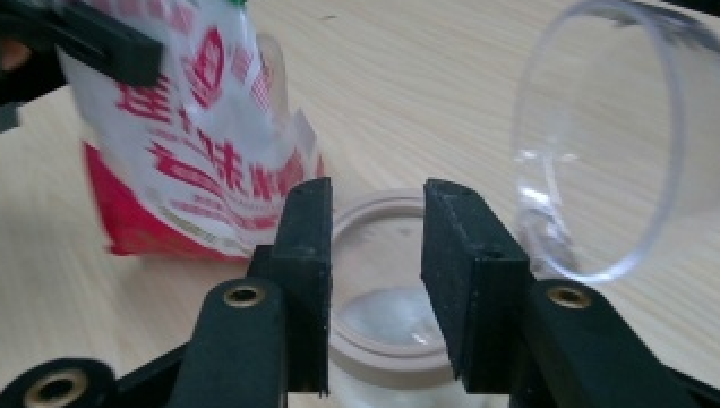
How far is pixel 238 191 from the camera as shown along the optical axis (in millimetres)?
218

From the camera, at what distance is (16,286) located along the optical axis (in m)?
0.311

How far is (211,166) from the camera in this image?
8.36 inches

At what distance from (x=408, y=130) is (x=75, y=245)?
0.252 metres

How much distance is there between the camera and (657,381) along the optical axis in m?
0.056

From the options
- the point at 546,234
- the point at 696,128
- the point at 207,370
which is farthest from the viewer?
the point at 546,234

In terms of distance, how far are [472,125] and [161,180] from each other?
23.6 cm

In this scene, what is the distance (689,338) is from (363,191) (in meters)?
0.197

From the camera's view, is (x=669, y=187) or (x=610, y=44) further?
(x=610, y=44)

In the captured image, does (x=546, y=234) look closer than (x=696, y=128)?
No

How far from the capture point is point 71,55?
0.183m

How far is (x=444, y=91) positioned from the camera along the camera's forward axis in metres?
0.403

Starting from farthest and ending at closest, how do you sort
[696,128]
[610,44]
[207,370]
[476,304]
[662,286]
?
[662,286] → [610,44] → [696,128] → [476,304] → [207,370]

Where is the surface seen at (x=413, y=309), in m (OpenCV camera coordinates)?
(0.020, 0.040, 0.191)

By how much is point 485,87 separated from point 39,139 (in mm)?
386

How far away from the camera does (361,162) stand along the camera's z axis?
357mm

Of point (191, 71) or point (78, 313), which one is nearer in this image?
point (191, 71)

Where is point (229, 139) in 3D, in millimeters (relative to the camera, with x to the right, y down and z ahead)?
(-55, -27, 205)

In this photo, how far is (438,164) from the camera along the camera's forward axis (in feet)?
1.145

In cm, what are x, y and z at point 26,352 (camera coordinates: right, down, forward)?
(-19.5, 8.6, 27.9)

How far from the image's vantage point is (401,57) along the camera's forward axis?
443 millimetres

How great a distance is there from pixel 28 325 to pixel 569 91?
12.56 inches

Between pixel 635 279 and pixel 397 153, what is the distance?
0.169m
